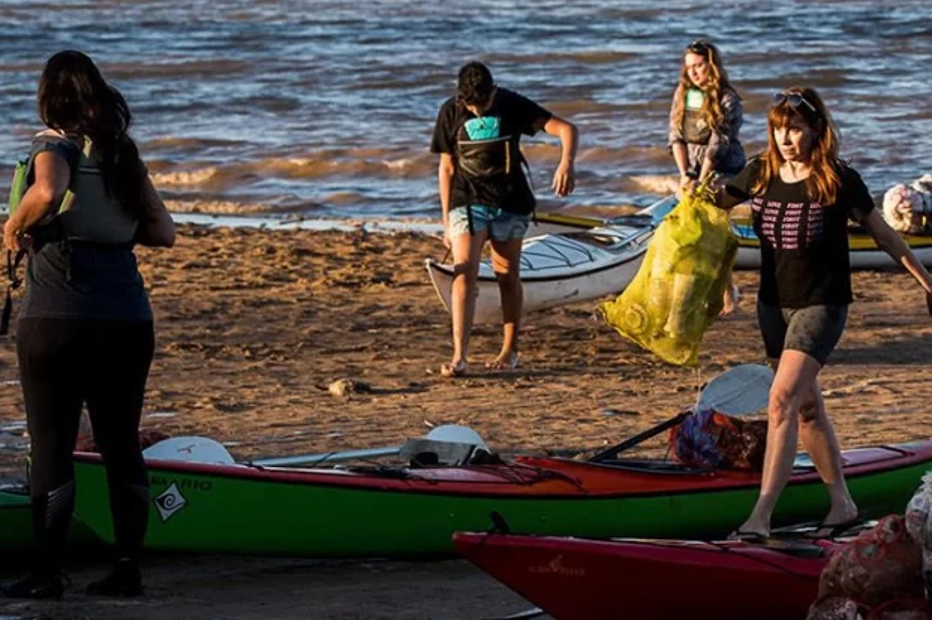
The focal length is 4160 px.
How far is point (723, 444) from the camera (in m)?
14.492
